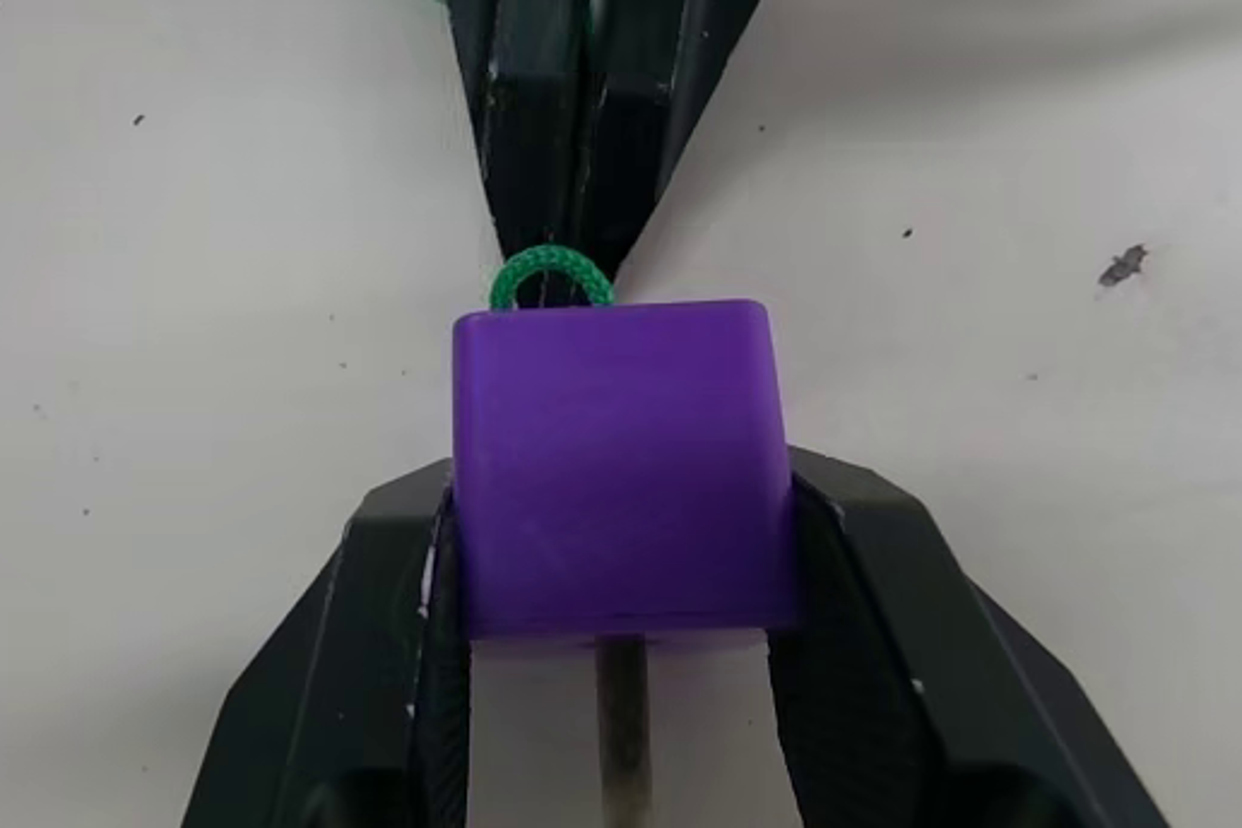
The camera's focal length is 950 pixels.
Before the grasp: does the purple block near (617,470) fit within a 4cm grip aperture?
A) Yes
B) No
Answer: A
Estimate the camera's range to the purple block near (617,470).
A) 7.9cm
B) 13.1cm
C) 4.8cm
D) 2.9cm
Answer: A
